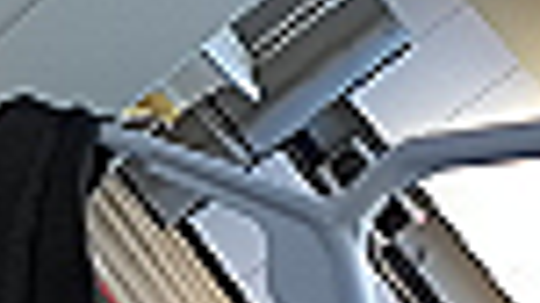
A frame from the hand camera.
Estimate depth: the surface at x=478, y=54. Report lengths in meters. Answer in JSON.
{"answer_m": 3.696}
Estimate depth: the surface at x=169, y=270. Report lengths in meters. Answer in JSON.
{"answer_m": 3.662}
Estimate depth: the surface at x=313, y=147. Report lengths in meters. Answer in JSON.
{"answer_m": 3.780}
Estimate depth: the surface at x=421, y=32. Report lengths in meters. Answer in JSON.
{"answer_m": 3.698}
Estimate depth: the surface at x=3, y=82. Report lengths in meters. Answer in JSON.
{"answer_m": 0.428}
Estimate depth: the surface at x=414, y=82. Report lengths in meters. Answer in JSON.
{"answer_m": 3.721}
